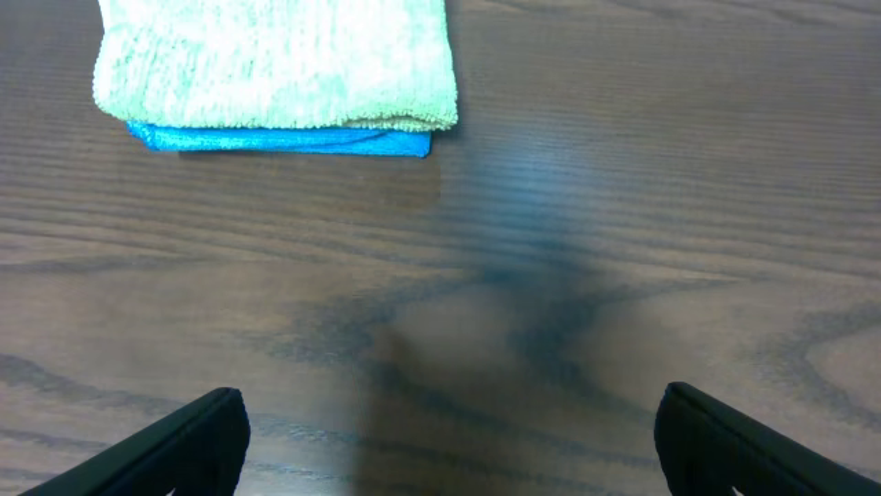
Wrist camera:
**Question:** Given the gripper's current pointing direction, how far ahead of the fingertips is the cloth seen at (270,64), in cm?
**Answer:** Roughly 15cm.

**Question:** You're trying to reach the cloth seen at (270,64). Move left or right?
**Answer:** Left.

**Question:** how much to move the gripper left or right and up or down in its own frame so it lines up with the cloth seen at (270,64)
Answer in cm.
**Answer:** 8cm left, then 6cm up.

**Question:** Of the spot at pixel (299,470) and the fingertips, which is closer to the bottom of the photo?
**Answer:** The spot at pixel (299,470).

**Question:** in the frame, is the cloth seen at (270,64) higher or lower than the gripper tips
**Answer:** Higher.

